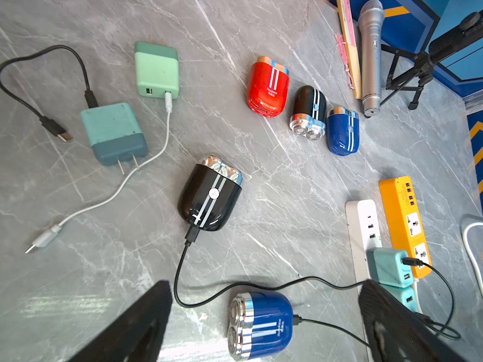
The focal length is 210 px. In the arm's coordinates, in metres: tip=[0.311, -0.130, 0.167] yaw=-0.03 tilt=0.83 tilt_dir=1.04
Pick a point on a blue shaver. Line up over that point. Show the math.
Blue shaver: at (260, 325)
Where the gripper would land: (202, 254)
Offset right in the picture: about 0.054 m
Offset up in the picture: about -0.062 m
Picture right, in the arm's axes = (cos(yaw), sin(yaw)) = (cos(-0.03), sin(-0.03)) = (1.000, -0.030)
Picture up, in the arm's axes = (-sin(yaw), cos(yaw)) = (0.030, 1.000)
Move = offset right * picture right + offset up * picture up = 0.054 * (1.000, -0.030) + (-0.062) * (0.030, 1.000) = (0.052, -0.064) m
New position = tip + move = (0.311, -0.130) + (0.052, -0.064) = (0.363, -0.194) m
Distance to move = sqrt(0.052^2 + (-0.064)^2) = 0.082 m
Lined up before moving (within 0.02 m)? 0.082 >= 0.02, so no
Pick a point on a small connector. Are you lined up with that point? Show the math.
Small connector: at (192, 234)
Where the gripper would land: (202, 254)
Offset right in the picture: about -0.015 m
Offset up in the picture: about 0.021 m
Picture right, in the arm's axes = (cos(yaw), sin(yaw)) = (cos(-0.03), sin(-0.03)) = (1.000, -0.030)
Picture up, in the arm's axes = (-sin(yaw), cos(yaw)) = (0.030, 1.000)
Move = offset right * picture right + offset up * picture up = -0.015 * (1.000, -0.030) + 0.021 * (0.030, 1.000) = (-0.014, 0.021) m
New position = tip + move = (0.311, -0.130) + (-0.014, 0.021) = (0.297, -0.109) m
Distance to move = sqrt((-0.014)^2 + 0.021^2) = 0.025 m
Lined up (within 0.02 m)? 0.025 >= 0.02, so no
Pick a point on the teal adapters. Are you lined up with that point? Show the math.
Teal adapters: at (389, 268)
Where the gripper would land: (202, 254)
Offset right in the picture: about 0.227 m
Offset up in the picture: about -0.021 m
Picture right, in the arm's axes = (cos(yaw), sin(yaw)) = (cos(-0.03), sin(-0.03)) = (1.000, -0.030)
Picture up, in the arm's axes = (-sin(yaw), cos(yaw)) = (0.030, 1.000)
Move = offset right * picture right + offset up * picture up = 0.227 * (1.000, -0.030) + (-0.021) * (0.030, 1.000) = (0.226, -0.028) m
New position = tip + move = (0.311, -0.130) + (0.226, -0.028) = (0.537, -0.158) m
Distance to move = sqrt(0.226^2 + (-0.028)^2) = 0.228 m
Lined up (within 0.02 m)? 0.228 >= 0.02, so no
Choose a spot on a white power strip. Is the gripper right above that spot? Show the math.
White power strip: at (362, 229)
Where the gripper would land: (202, 254)
Offset right in the picture: about 0.224 m
Offset up in the picture: about 0.025 m
Picture right, in the arm's axes = (cos(yaw), sin(yaw)) = (cos(-0.03), sin(-0.03)) = (1.000, -0.030)
Picture up, in the arm's axes = (-sin(yaw), cos(yaw)) = (0.030, 1.000)
Move = offset right * picture right + offset up * picture up = 0.224 * (1.000, -0.030) + 0.025 * (0.030, 1.000) = (0.225, 0.018) m
New position = tip + move = (0.311, -0.130) + (0.225, 0.018) = (0.536, -0.112) m
Distance to move = sqrt(0.225^2 + 0.018^2) = 0.226 m
Lined up (within 0.02 m)? 0.226 >= 0.02, so no
